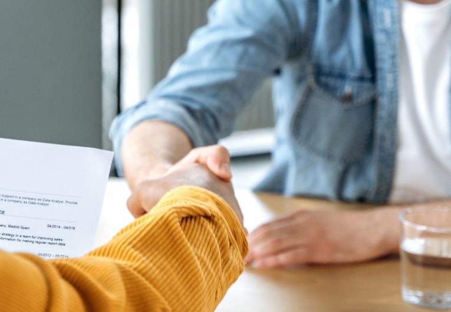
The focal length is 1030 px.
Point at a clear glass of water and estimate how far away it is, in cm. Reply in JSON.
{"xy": [426, 256], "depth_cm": 102.1}
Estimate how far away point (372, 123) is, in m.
1.44
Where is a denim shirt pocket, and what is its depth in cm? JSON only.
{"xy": [335, 116], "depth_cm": 144.2}
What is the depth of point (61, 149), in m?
0.77
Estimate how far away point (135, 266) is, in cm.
74.1
